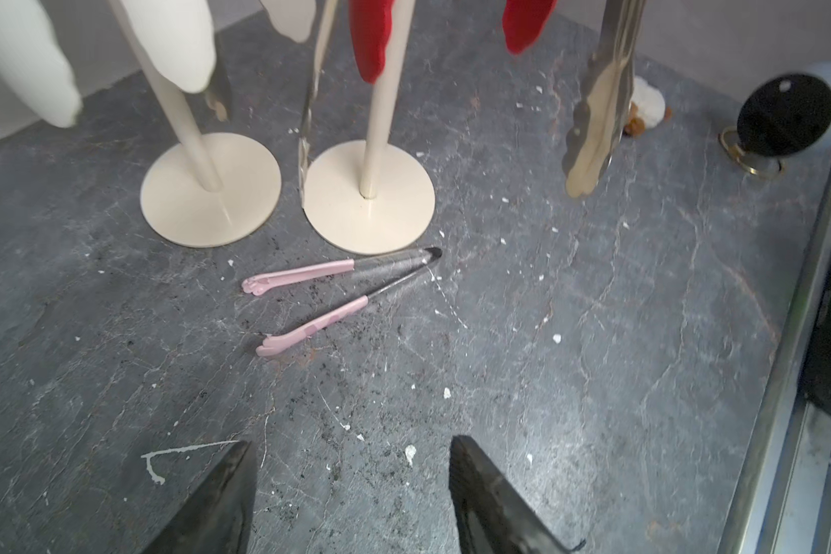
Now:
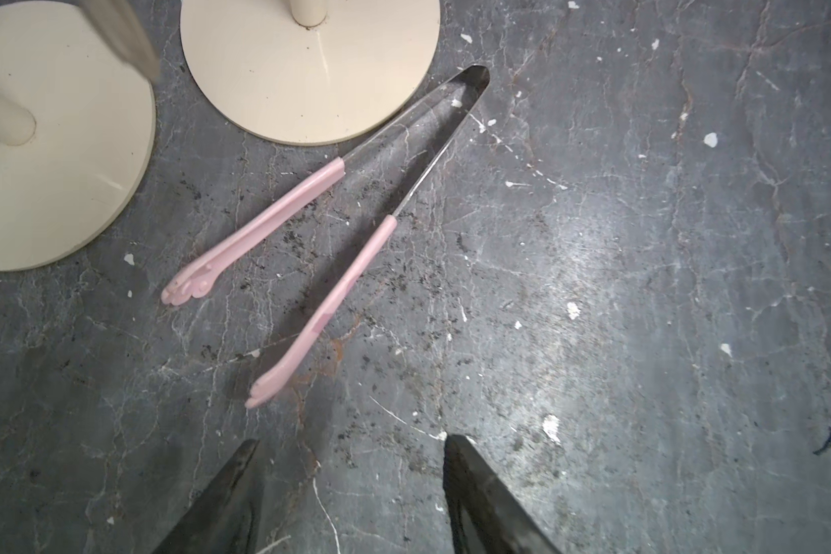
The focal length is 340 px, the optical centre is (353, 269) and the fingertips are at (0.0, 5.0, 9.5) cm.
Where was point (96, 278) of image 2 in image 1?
[210, 264]
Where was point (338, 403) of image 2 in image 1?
[299, 381]
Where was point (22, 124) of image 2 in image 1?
[215, 184]
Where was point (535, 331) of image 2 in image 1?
[421, 394]
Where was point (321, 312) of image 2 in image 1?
[311, 323]
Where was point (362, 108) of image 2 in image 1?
[376, 243]
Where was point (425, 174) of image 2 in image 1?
[392, 285]
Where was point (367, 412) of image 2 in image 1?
[312, 394]
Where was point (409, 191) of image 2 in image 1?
[381, 288]
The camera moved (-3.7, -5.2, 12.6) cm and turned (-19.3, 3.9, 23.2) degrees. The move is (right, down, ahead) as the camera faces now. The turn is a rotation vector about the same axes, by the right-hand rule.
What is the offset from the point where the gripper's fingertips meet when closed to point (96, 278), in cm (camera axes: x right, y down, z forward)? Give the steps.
Match in image 1: (210, 264)
Lens distortion: small
Without the rotation = (210, 264) rotated by (19.3, -3.9, -23.2) degrees = (163, 213)
Parallax in x = 163 - 96 = 67 px
Pixels from centre = 163 - 353 = -190 px
Depth = (focal length * move right - pixels from centre * move ahead) / parallax = (340 * (-3.7) - (-190) * 12.6) / 67 = (-1258 - (-2394)) / 67 = 1136 / 67 = 17.0 cm
Right of the camera = (x - centre x) * depth / focal length = (96 - 353) * 17.0 / 340 = -12.8 cm
Down from the camera = (y - centre y) * depth / focal length = (278 - 269) * 17.0 / 340 = 0.5 cm
From the fingertips = (right, down, depth) - fingertips = (-12.8, 0.5, 17.0) - (0.0, 5.0, 9.5) = (-12.8, -4.5, 7.5) cm
If I closed now, would that point be between the fingertips? no
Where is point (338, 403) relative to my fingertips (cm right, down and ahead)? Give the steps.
Match in image 1: (299, 381)
Lens distortion: small
Without the rotation = (299, 381) rotated by (19.3, -3.9, -23.2) degrees = (303, 282)
Parallax in y = 282 - 403 = -121 px
Pixels from centre = 282 - 269 = 13 px
Depth = (focal length * move down - pixels from centre * move ahead) / parallax = (340 * (-5.2) - 13 * 12.6) / (-121) = (-1768 - 163.8) / (-121) = -1931.8 / (-121) = 16.0 cm
Right of the camera ≈ -0.7 cm
Down from the camera ≈ 5.9 cm
From the fingertips = (right, down, depth) - fingertips = (-0.7, 5.9, 16.0) - (0.0, 5.0, 9.5) = (-0.7, 0.9, 6.5) cm
If I closed now, would that point be between the fingertips? no
